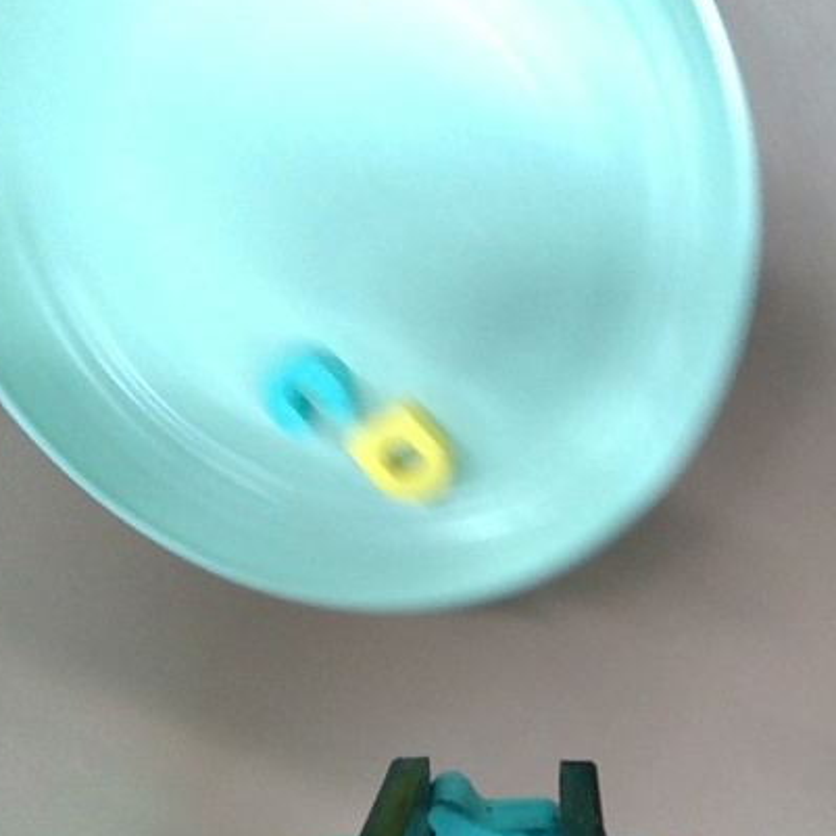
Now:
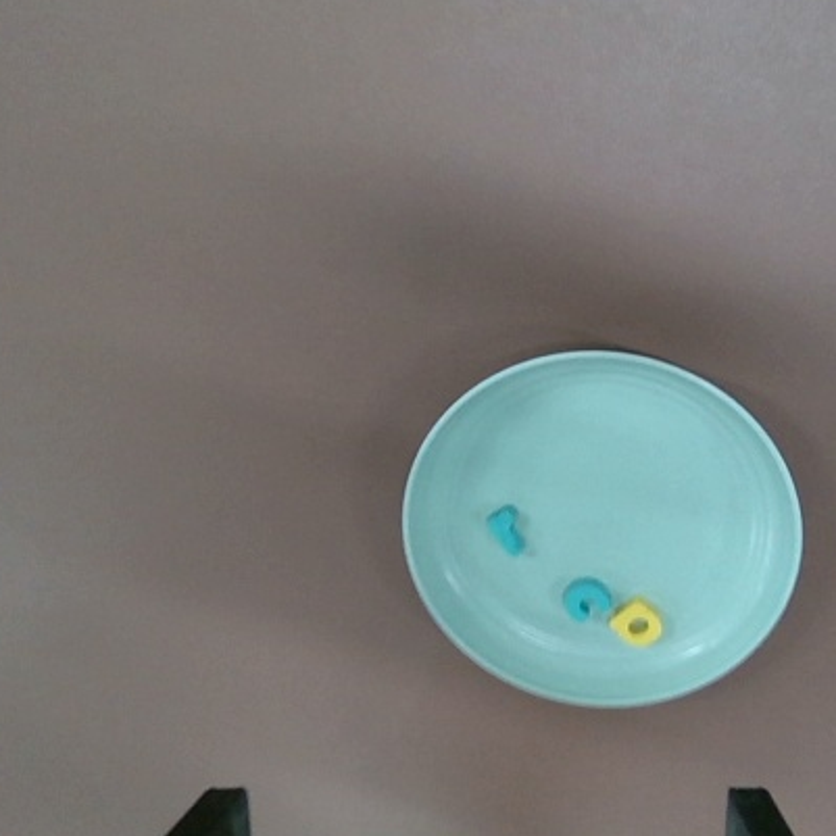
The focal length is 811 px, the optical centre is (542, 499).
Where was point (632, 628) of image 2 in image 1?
[389, 460]
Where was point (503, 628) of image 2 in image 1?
[146, 424]
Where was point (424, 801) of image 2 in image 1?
[40, 718]
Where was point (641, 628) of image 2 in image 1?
[404, 462]
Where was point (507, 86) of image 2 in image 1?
out of view
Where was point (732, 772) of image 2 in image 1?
[545, 745]
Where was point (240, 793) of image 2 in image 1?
on the gripper
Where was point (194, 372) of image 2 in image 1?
out of view
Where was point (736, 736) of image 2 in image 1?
[560, 689]
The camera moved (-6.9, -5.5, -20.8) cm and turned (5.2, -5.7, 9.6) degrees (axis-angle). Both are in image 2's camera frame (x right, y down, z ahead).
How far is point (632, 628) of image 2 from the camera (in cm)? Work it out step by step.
Same point in image 1: (389, 460)
Lens distortion: small
With the camera's turn undone = (389, 460) rotated by (-5.2, 5.7, -9.6) degrees = (473, 552)
Parallax in x = 473 - 632 = -159 px
Pixels from centre = 473 - 542 = -69 px
Depth = (focal length × move right - pixels from centre × move ahead) / parallax = (811 × (-6.9) - (-69) × (-20.8)) / (-159) = (-5595.9 - 1435.2) / (-159) = -7031.1 / (-159) = 44.2 cm
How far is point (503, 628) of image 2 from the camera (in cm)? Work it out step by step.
Same point in image 1: (146, 424)
Lens distortion: small
With the camera's turn undone = (146, 424) rotated by (-5.2, 5.7, -9.6) degrees = (241, 557)
Parallax in x = 241 - 503 = -262 px
Pixels from centre = 241 - 542 = -301 px
Depth = (focal length × move right - pixels from centre × move ahead) / parallax = (811 × (-6.9) - (-301) × (-20.8)) / (-262) = (-5595.9 - 6260.8) / (-262) = -11856.7 / (-262) = 45.3 cm
